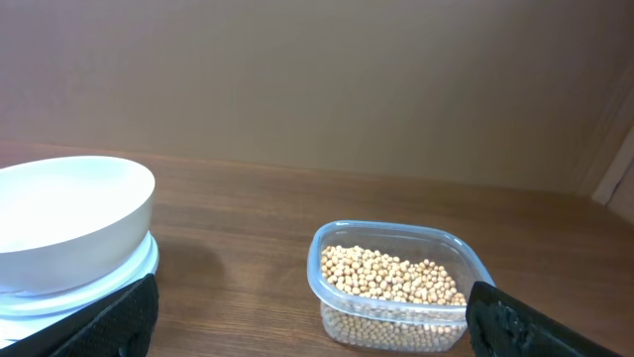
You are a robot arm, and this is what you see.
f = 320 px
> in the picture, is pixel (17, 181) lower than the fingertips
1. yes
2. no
2. no
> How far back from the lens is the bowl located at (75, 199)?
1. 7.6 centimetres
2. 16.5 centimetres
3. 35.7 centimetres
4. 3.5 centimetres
3. 35.7 centimetres
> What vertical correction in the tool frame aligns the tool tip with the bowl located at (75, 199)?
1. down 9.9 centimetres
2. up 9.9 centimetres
1. down 9.9 centimetres
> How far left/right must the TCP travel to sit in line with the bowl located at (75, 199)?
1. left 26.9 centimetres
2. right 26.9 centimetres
1. left 26.9 centimetres
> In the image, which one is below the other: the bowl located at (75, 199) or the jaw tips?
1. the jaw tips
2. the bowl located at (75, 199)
1. the jaw tips
